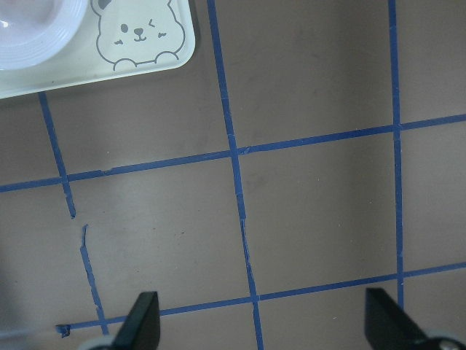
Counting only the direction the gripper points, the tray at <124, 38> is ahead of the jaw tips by 0.307 meters.
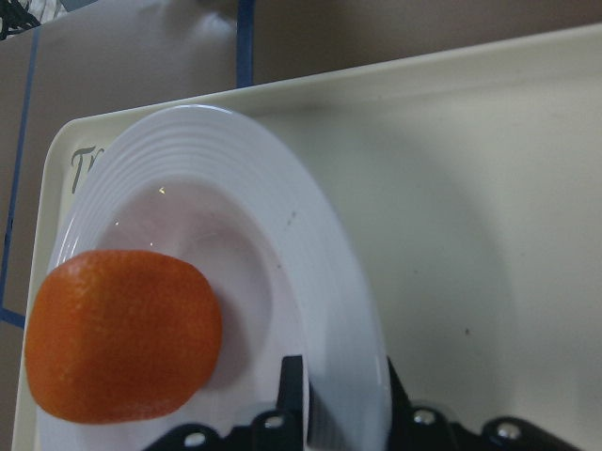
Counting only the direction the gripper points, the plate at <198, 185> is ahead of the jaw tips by 0.025 meters.
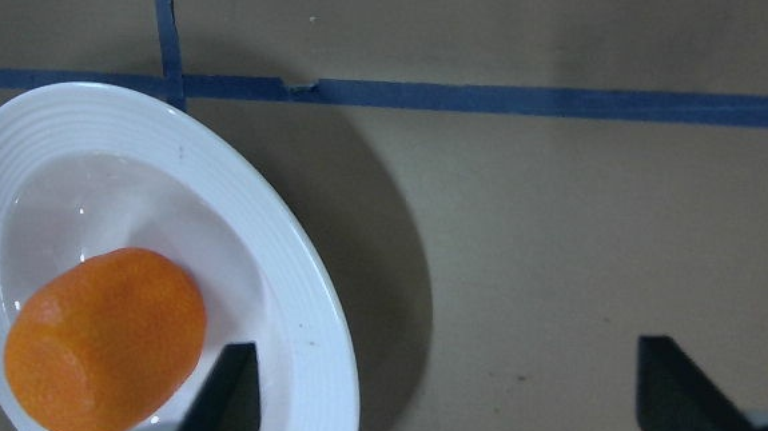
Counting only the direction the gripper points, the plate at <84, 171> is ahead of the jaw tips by 0.115 meters.
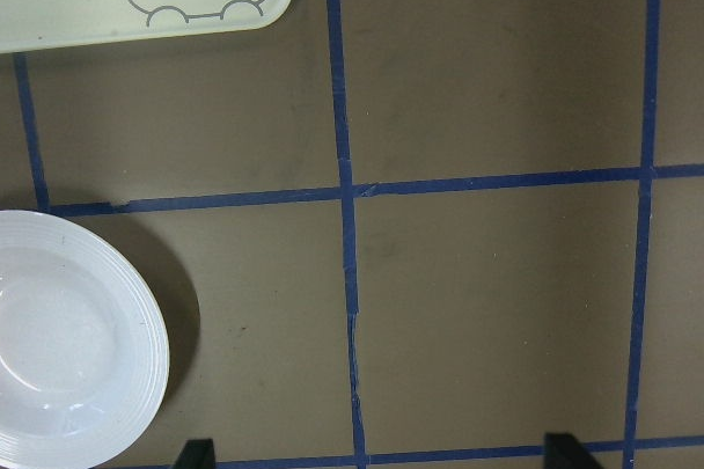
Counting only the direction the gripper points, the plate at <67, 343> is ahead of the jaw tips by 0.294 meters.
